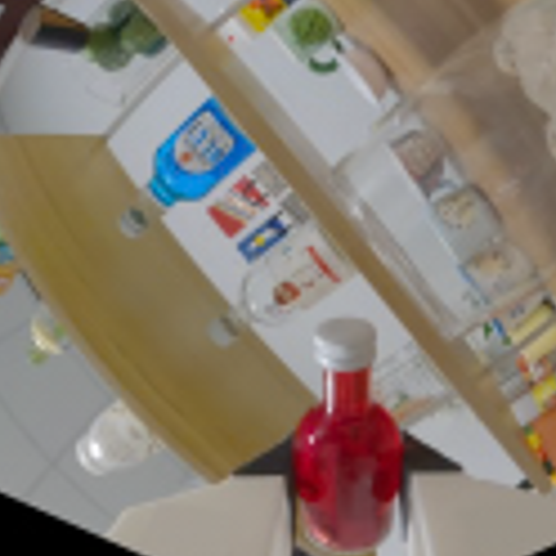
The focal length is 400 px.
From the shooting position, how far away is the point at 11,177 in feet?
0.781

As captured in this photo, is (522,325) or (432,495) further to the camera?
(522,325)

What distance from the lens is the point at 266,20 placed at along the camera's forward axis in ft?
1.782

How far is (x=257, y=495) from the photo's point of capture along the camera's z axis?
0.306 feet

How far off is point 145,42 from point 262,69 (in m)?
1.916

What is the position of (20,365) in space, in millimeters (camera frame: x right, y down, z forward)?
(-1295, 450, 1585)

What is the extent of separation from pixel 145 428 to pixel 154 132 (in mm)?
2117

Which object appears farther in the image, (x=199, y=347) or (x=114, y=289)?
(x=199, y=347)

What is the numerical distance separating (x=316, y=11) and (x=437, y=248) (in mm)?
588

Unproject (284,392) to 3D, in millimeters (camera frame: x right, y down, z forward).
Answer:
(4, 115, 383)

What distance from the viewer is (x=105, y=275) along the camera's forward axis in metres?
0.278

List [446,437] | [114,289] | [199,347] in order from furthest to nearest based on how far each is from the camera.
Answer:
1. [446,437]
2. [199,347]
3. [114,289]

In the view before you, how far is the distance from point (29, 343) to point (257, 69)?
6.105ft

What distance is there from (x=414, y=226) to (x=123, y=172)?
0.383m

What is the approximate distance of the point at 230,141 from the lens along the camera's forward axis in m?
0.188

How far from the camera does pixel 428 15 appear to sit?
248 millimetres

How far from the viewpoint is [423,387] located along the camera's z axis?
7.73 inches

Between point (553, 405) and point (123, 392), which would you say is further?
point (553, 405)

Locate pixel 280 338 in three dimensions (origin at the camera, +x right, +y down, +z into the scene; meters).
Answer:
(0.007, 0.354, 2.271)

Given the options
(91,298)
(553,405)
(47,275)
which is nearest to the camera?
(47,275)

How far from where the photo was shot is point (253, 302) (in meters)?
0.212

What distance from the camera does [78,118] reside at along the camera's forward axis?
2.126 m

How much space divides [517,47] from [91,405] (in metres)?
2.180
